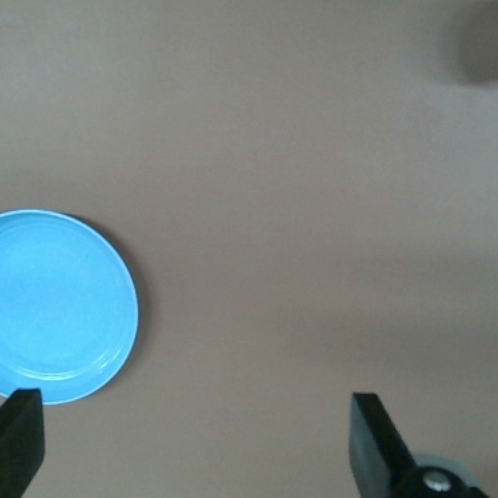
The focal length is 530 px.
The approach-axis offset between the TCP and the blue plate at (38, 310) is 36.0 cm.
To center on the blue plate, the arm must translate left.
